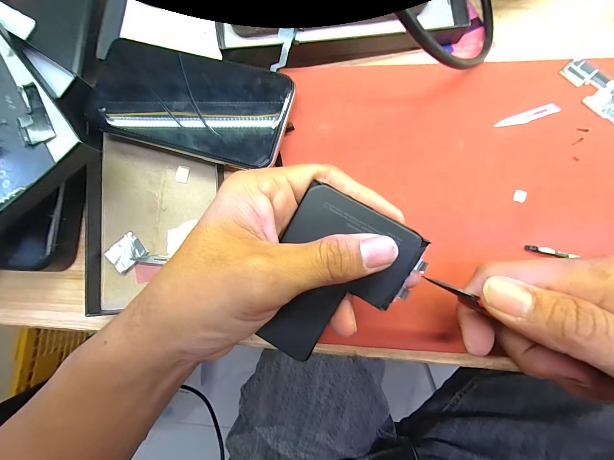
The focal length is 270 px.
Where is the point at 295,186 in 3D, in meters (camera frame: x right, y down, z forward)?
(-0.006, -0.022, 0.133)

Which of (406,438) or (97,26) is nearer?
(97,26)

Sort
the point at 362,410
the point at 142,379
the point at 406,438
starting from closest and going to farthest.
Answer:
the point at 142,379 < the point at 362,410 < the point at 406,438

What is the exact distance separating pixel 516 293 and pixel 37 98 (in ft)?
0.97

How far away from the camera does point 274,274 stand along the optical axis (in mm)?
103

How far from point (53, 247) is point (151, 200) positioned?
7.0cm

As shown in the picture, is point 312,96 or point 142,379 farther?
point 312,96

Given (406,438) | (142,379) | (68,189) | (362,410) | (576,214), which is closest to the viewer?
(142,379)

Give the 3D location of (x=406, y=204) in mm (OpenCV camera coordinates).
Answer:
(67, -17, 181)

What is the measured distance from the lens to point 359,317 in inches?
7.01

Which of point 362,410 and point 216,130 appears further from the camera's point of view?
point 362,410

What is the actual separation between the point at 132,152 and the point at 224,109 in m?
0.09

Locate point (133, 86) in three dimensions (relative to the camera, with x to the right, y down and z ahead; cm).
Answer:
(-12.0, -9.9, 18.5)

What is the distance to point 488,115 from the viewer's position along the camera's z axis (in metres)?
0.18

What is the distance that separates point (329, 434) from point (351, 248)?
273mm

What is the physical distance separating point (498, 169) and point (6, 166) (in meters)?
0.32

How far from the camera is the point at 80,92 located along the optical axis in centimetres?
18.5

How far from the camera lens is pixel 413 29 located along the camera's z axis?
0.416 feet

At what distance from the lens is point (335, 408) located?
0.956ft

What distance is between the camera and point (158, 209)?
0.20 m

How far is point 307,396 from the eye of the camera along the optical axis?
28.7 cm

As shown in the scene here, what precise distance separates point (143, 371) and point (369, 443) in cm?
33.5

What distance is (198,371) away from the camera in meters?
0.85
